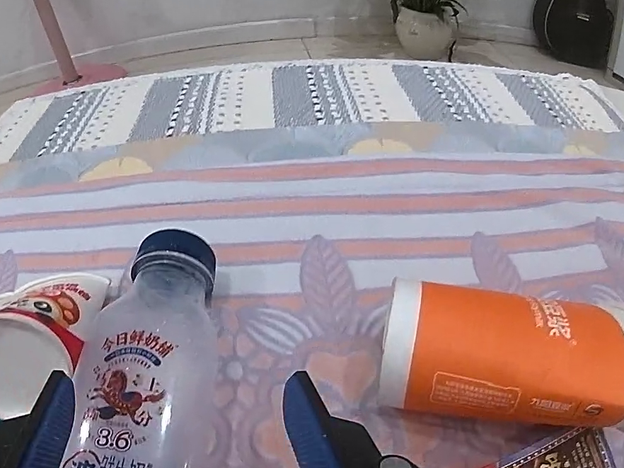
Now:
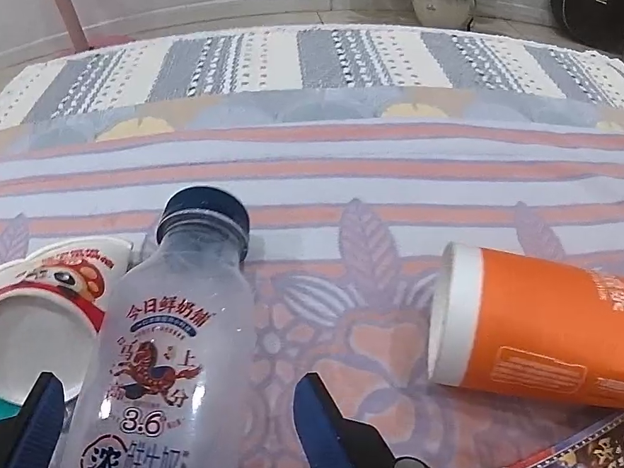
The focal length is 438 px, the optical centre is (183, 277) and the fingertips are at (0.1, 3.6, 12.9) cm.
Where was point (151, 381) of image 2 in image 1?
[121, 404]
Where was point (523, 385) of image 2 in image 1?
[462, 406]
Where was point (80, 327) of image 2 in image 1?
[61, 357]
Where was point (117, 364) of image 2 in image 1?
[92, 389]
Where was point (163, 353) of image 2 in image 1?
[132, 380]
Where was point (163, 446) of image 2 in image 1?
[131, 459]
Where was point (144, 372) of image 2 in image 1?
[116, 396]
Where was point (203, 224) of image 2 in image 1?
[171, 264]
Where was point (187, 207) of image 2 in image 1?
[158, 248]
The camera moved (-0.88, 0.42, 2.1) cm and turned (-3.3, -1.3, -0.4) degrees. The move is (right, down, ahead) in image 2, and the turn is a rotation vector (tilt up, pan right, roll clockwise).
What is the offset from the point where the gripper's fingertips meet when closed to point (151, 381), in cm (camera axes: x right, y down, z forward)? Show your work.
Match in image 1: (121, 404)
Lens distortion: small
With the camera's turn undone = (121, 404) rotated by (3.3, 1.3, 0.4) degrees = (131, 376)
Parallax in x = 131 - 151 = -20 px
Pixels from centre = 131 - 183 = -52 px
Depth = (focal length * move right - pixels from centre * move ahead) / parallax = (438 * (-0.88) - (-52) * 2.1) / (-20) = (-385.44 - (-109.2)) / (-20) = -276.24 / (-20) = 13.8 cm
Right of the camera = (x - centre x) * depth / focal length = (151 - 183) * 13.8 / 438 = -1.0 cm
Down from the camera = (y - centre y) * depth / focal length = (381 - 277) * 13.8 / 438 = 3.3 cm
From the fingertips = (right, down, depth) - fingertips = (-1.0, 3.3, 13.8) - (0.1, 3.6, 12.9) = (-1.1, -0.3, 0.9) cm
If I closed now, would that point be between the fingertips? maybe
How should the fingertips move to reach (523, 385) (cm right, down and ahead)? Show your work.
Match in image 1: (462, 406)
Lens distortion: too large to triangulate
Estimated depth ~ 10.8 cm
Right of the camera ~ 11.2 cm
Down from the camera ~ 3.5 cm
From the fingertips = (right, down, depth) - fingertips = (11.2, 3.5, 10.8) - (0.1, 3.6, 12.9) = (11.1, -0.1, -2.1) cm
If I closed now, would that point be between the fingertips? no
